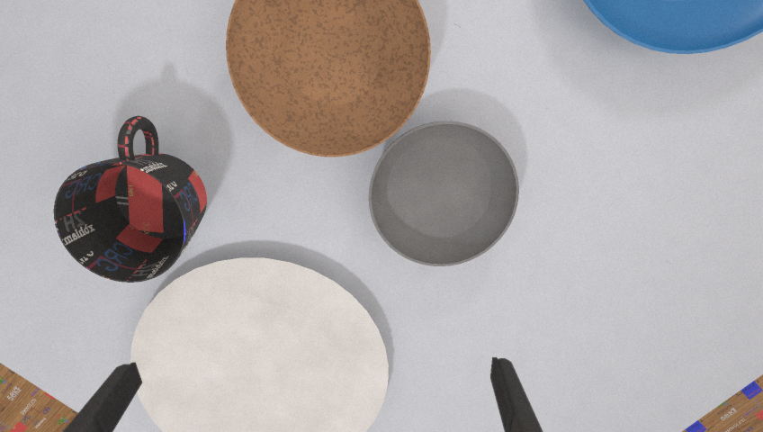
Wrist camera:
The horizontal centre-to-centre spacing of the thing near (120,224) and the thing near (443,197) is 24 centimetres.
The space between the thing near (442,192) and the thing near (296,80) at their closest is 1 centimetre.
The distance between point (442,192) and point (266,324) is 21 centimetres.
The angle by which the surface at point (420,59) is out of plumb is 33 deg.
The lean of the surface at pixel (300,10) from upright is 53 deg.
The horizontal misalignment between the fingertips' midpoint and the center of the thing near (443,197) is 8 centimetres.
